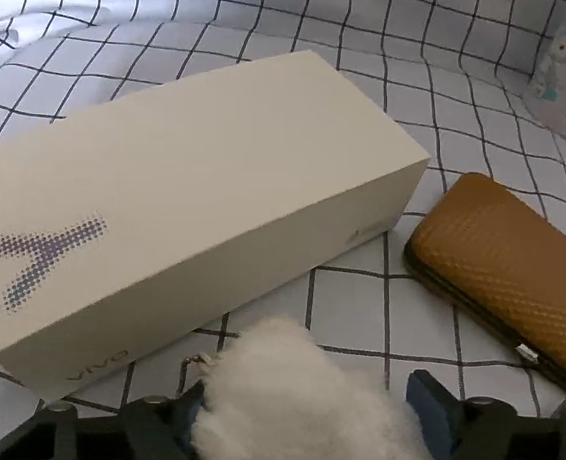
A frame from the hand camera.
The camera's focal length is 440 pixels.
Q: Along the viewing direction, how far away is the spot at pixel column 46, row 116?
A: 241 mm
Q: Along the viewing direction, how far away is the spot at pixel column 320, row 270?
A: 195 mm
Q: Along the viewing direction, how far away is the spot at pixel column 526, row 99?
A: 307 mm
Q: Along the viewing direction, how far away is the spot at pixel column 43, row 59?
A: 269 mm
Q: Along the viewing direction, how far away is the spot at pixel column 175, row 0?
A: 316 mm
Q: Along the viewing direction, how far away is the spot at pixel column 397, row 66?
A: 304 mm
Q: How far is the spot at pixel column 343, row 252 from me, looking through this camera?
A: 197 mm
